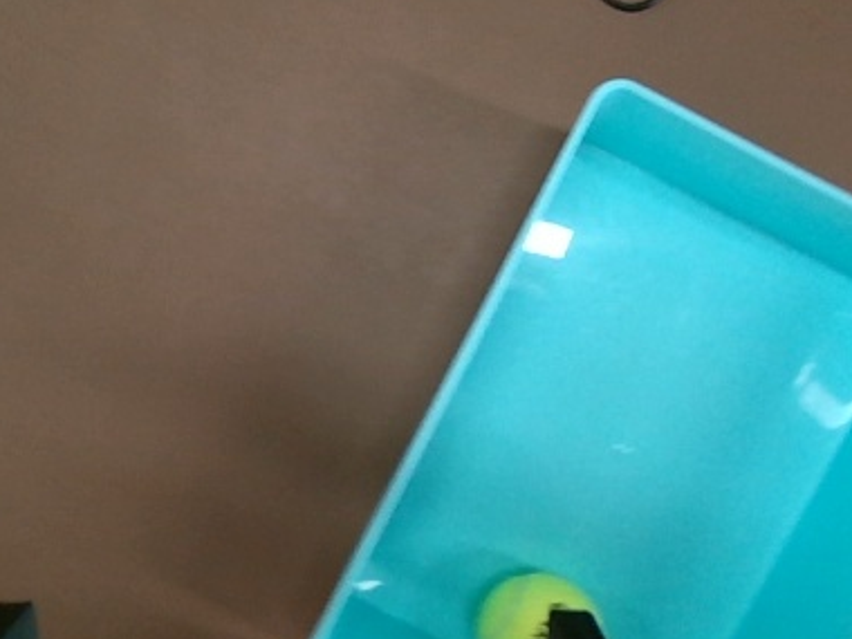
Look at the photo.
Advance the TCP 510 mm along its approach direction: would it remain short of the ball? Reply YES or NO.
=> NO
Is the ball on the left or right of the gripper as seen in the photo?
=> right
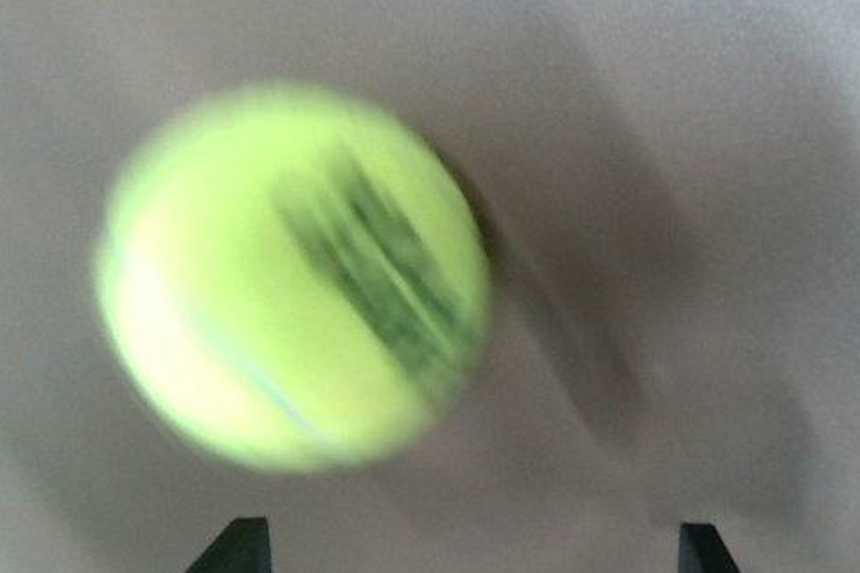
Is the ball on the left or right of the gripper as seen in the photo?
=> left
